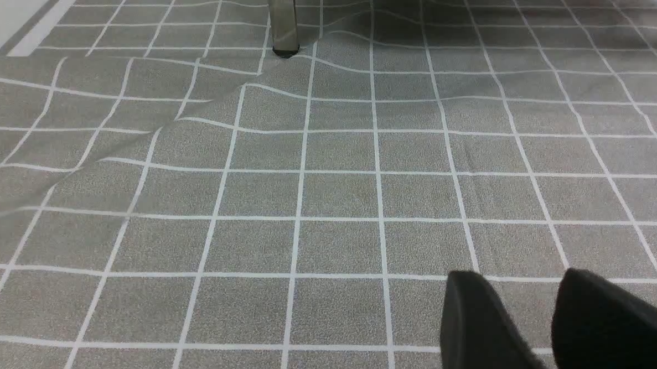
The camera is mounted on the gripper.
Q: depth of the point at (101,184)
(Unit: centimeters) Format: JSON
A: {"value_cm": 30.5}
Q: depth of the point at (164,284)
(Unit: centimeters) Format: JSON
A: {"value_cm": 25.6}
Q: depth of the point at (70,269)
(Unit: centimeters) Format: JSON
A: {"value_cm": 26.2}
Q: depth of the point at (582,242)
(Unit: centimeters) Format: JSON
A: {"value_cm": 27.6}
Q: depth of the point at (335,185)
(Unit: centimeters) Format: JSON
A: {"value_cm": 30.5}
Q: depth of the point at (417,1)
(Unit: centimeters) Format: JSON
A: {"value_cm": 47.6}
